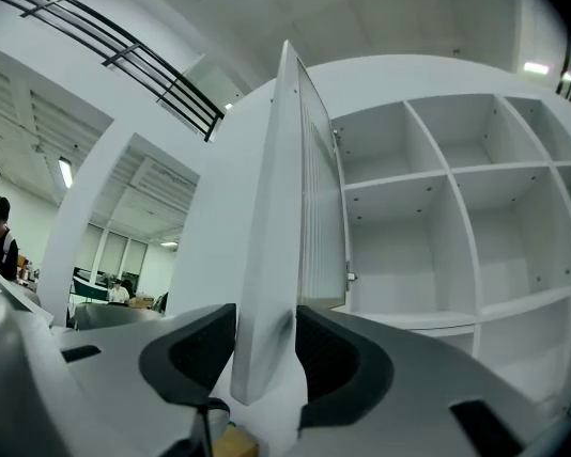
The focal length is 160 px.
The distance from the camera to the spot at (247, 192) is 38 in.
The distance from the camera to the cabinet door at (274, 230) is 4 in.
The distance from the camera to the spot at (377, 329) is 2 in.
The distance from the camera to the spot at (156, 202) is 90 in.
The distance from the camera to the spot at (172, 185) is 76 in.
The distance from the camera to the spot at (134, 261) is 172 in.
